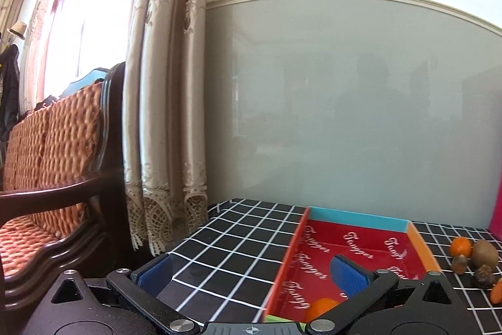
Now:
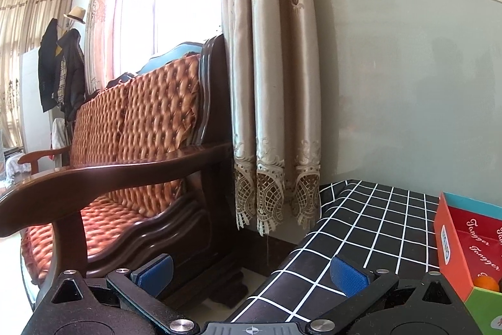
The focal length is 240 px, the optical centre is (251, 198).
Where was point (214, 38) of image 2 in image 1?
[117, 65]
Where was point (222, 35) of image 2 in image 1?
[124, 62]
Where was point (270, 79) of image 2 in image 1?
[153, 106]
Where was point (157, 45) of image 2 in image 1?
[80, 68]
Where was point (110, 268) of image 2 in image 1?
[24, 288]
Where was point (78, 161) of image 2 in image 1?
[9, 184]
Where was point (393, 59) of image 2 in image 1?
[280, 75]
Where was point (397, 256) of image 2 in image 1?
[243, 275]
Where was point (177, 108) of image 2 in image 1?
[82, 136]
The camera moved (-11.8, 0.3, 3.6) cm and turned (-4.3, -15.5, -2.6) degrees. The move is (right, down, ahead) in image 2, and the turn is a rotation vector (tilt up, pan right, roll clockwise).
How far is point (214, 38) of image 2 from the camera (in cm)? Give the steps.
Match in image 1: (117, 65)
Lens distortion: too large to triangulate
Estimated depth ≈ 54.9 cm
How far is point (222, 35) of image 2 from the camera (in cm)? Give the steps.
Match in image 1: (124, 62)
Lens distortion: too large to triangulate
Estimated depth ≈ 55.3 cm
